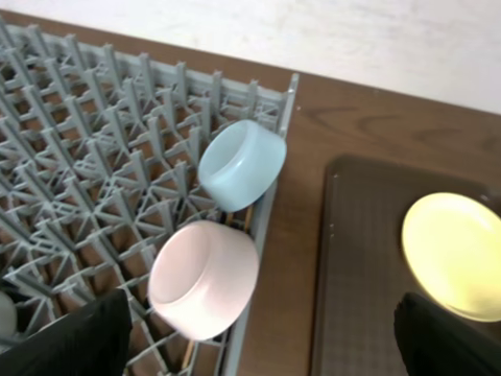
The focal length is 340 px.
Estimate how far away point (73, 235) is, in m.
0.412
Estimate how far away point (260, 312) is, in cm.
40.9
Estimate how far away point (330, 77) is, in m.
0.639
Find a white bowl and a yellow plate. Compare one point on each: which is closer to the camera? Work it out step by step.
White bowl: pixel (207, 261), depth ~ 30.1 cm
Yellow plate: pixel (462, 249), depth ~ 48.7 cm
Depths: 30.1 < 48.7
Closer to the camera: white bowl
